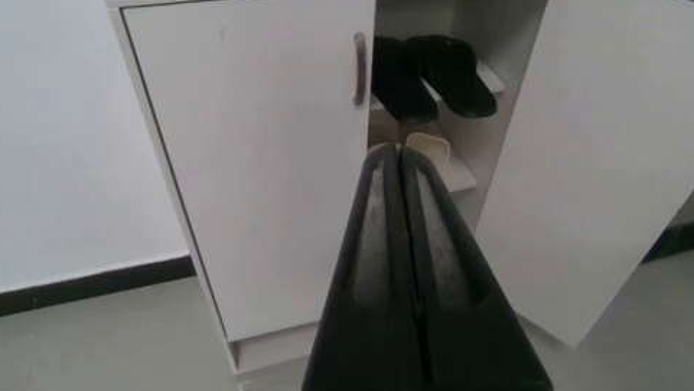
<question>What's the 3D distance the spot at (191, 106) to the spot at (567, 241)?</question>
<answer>55.8 centimeters or so.</answer>
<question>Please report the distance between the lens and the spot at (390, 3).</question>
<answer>Around 75.4 centimeters.</answer>
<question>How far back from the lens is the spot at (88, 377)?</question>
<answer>Somewhere near 91.4 centimeters.</answer>
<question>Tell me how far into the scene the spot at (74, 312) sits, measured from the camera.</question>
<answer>Its depth is about 99.6 centimeters.</answer>
